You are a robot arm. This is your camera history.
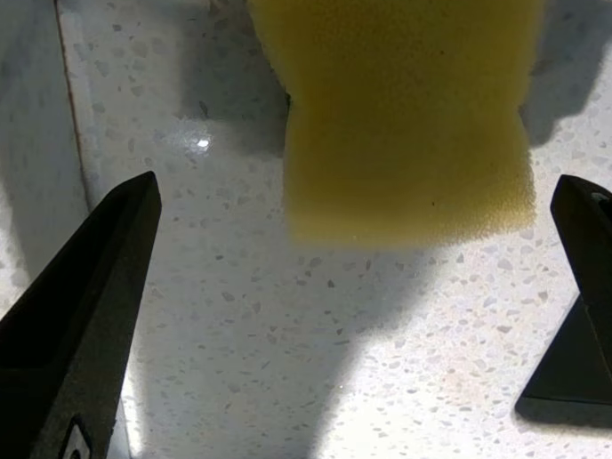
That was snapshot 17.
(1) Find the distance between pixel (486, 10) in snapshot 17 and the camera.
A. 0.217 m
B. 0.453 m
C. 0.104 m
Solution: C
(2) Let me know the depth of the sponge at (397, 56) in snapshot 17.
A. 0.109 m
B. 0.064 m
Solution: A
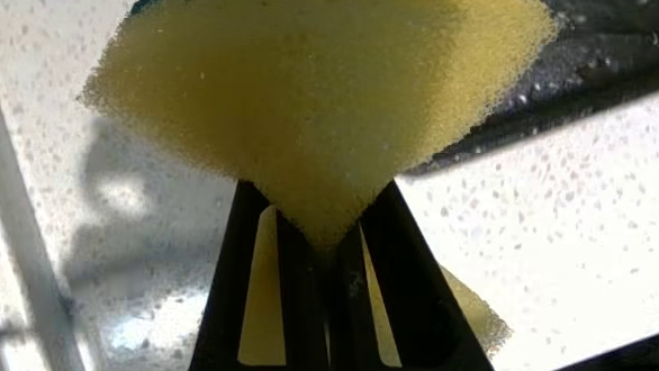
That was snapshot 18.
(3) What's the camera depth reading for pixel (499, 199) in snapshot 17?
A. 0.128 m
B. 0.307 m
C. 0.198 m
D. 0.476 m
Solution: A
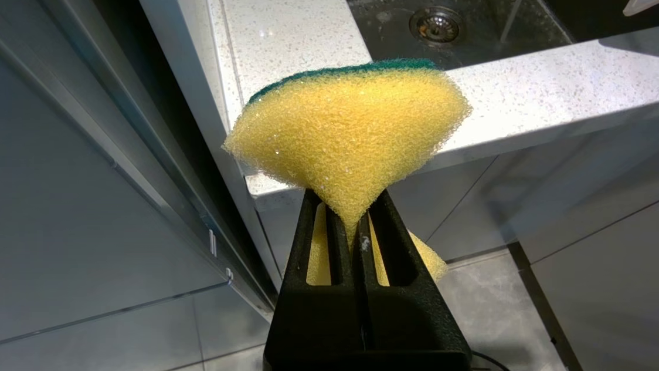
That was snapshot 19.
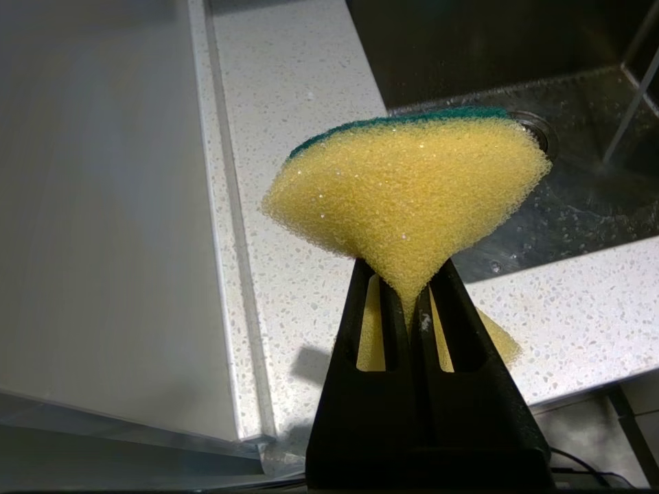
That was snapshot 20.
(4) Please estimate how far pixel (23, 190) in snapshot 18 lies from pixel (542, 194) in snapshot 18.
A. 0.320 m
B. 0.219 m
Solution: B
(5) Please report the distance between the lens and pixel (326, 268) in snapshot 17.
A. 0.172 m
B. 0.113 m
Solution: A
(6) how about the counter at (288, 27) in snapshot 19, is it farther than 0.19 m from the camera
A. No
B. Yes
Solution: B
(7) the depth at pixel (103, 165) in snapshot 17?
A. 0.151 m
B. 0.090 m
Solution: A
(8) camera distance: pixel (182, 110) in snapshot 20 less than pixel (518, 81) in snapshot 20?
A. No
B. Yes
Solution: B
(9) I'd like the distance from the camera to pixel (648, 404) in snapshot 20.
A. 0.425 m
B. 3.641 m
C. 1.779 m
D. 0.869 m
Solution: D
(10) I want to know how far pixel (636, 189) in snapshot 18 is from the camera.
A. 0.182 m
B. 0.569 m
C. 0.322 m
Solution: C
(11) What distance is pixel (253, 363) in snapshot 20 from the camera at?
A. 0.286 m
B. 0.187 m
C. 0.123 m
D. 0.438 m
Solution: A
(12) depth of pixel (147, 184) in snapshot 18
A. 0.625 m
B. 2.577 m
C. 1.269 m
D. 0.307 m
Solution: D
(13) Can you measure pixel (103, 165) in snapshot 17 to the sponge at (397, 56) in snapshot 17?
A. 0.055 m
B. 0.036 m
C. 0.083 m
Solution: C
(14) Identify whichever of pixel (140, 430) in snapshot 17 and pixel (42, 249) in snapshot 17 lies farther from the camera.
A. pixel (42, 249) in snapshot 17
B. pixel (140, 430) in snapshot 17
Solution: B
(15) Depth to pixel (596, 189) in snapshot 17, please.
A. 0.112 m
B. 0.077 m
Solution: A
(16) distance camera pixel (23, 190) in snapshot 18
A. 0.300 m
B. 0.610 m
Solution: A
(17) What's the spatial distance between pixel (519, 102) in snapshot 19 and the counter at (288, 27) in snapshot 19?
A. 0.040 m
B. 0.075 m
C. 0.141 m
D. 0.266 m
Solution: D
